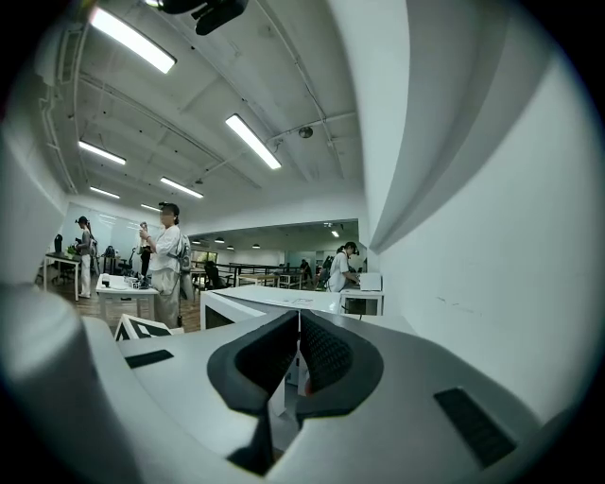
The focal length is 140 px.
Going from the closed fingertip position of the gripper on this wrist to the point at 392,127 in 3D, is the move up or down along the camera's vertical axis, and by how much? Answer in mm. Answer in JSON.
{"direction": "up", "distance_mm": 446}

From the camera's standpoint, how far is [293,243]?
4.837 m

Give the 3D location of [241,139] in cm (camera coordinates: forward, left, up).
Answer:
(226.8, 114.4, 190.1)

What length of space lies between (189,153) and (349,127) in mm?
3466

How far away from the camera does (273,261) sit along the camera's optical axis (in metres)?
4.686

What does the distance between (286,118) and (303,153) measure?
2.485 feet

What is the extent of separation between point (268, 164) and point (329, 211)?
1.560 metres

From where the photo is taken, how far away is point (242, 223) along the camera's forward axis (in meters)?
4.008

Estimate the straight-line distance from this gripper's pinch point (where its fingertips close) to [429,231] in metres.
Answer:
0.707

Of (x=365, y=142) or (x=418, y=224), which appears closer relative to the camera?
(x=418, y=224)

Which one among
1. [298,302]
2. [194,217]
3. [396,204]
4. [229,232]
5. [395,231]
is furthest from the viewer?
[194,217]

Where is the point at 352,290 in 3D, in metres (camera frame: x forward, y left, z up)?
(1.961, -0.733, -0.746)

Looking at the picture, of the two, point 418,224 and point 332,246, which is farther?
point 332,246

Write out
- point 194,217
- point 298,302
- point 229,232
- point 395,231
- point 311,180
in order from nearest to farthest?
point 298,302 → point 395,231 → point 311,180 → point 229,232 → point 194,217

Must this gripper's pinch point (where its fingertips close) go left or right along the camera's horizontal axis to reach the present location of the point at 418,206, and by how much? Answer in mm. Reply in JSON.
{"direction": "right", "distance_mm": 609}

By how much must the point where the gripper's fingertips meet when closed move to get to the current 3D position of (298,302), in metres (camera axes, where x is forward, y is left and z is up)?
(0.290, 0.004, -0.129)

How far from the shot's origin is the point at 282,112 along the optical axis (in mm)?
1689

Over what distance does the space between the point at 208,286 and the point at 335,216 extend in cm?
359.1

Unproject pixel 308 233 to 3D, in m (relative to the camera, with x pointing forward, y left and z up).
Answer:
(4.793, -0.224, 0.225)

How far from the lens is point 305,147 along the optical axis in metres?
2.322

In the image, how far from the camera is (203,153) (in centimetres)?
262.7

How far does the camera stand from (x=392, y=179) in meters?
0.524

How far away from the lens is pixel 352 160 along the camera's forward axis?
236.6 centimetres

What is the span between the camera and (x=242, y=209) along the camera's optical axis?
4096 mm

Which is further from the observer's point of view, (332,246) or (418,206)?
(332,246)

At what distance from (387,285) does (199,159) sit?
14.865 feet

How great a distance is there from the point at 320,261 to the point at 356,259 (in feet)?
5.634
